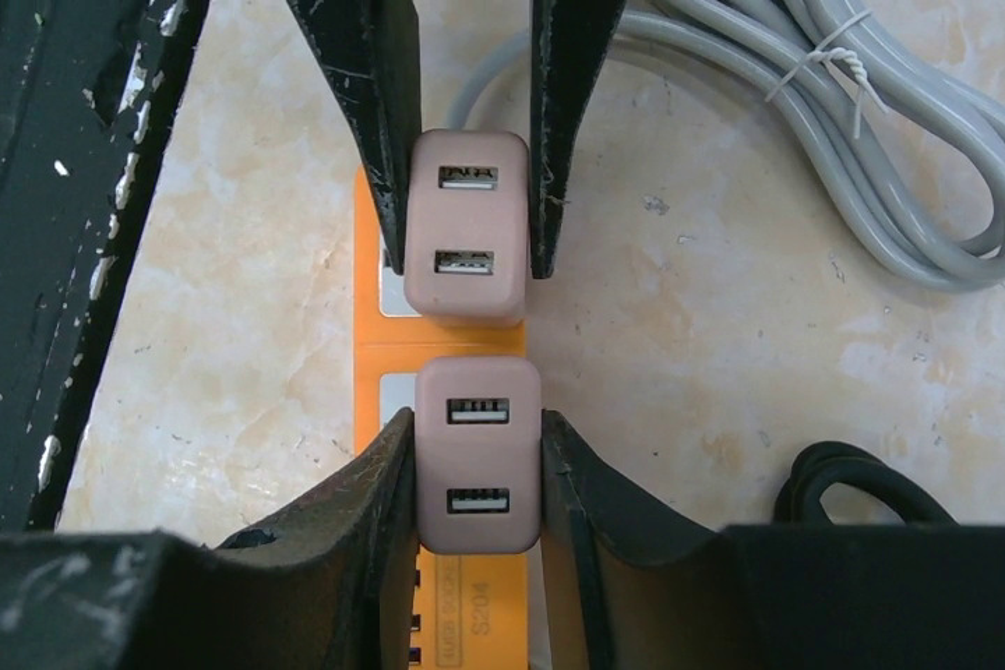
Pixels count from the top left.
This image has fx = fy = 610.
The depth of the orange power strip relative to the plug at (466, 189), from the camera's perspective: closer.
In image terms, the vertical direction the plug must move to reach the orange power strip is down.
